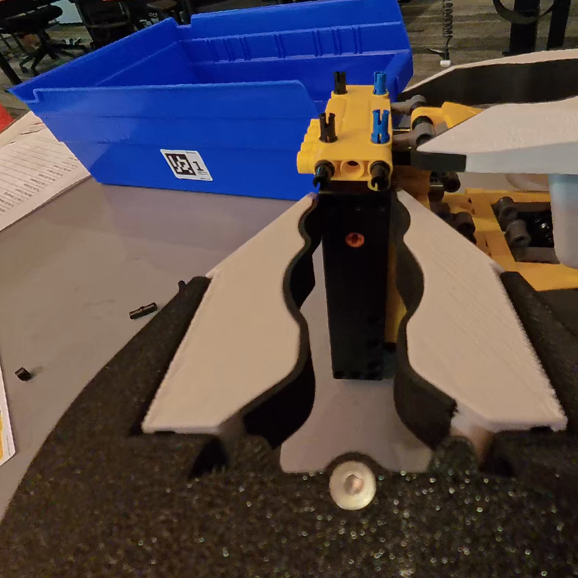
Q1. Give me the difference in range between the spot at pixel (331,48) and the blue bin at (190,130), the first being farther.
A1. 8.8 cm.

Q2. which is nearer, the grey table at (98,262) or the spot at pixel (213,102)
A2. The spot at pixel (213,102).

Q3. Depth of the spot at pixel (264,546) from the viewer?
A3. 5.2 cm.

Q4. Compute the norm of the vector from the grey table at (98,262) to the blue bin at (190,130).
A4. 12.3 cm.

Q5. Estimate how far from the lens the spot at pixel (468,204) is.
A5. 16.0 cm.

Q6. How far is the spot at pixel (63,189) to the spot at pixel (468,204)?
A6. 40.9 cm.

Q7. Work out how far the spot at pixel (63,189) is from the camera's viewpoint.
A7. 43.0 cm.

